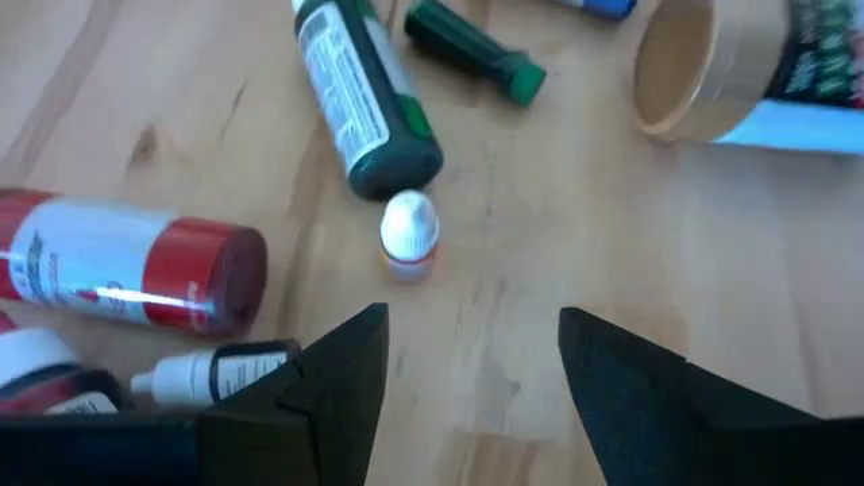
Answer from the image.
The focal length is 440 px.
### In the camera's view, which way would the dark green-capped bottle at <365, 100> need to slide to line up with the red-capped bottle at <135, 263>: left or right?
left

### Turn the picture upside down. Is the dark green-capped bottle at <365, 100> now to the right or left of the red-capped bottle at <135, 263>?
left

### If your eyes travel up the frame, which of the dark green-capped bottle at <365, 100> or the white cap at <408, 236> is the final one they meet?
the dark green-capped bottle

